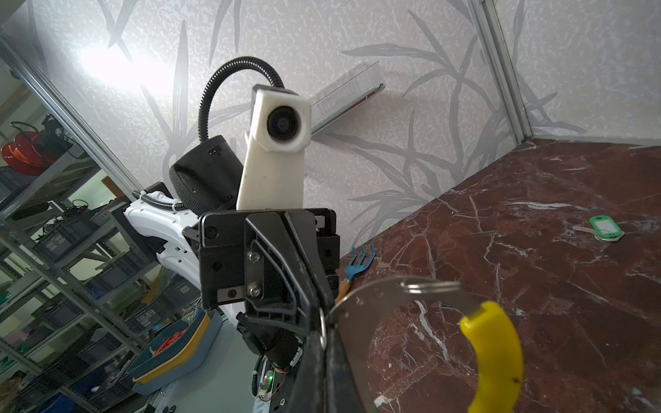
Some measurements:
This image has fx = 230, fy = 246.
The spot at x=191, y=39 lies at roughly 59 cm from the camera.
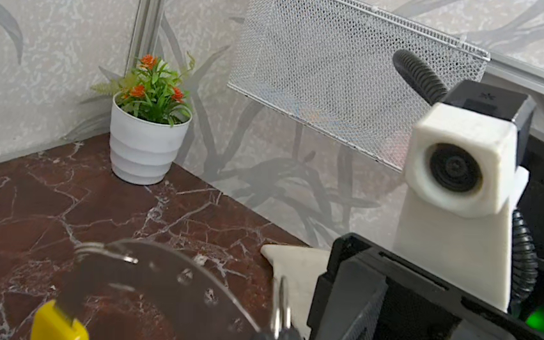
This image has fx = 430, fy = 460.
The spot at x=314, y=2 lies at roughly 66 cm from the camera.
